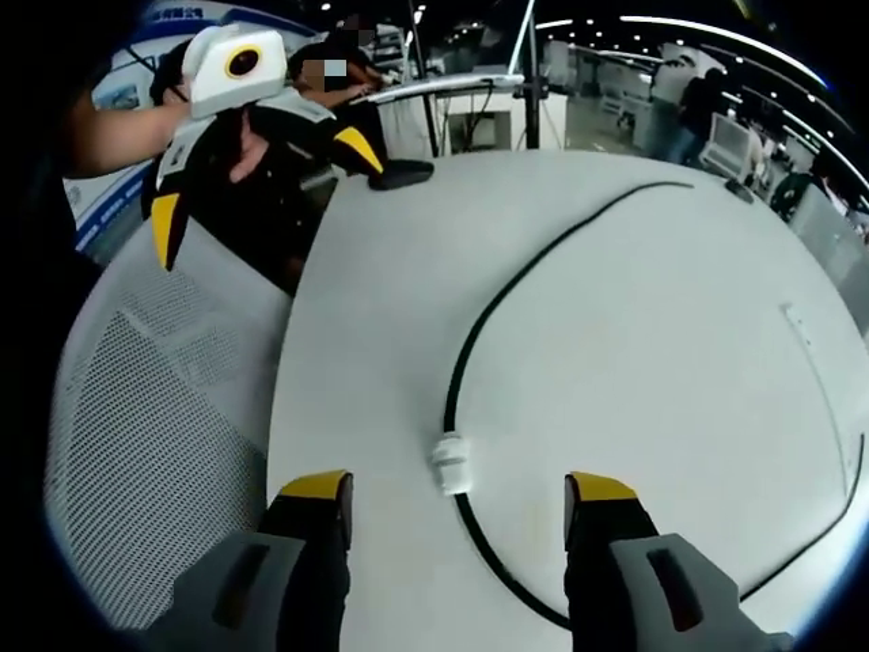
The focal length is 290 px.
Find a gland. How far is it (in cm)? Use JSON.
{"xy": [448, 463], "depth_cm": 13.7}
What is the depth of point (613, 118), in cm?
270.9
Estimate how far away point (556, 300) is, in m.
0.213
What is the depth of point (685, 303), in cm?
19.7
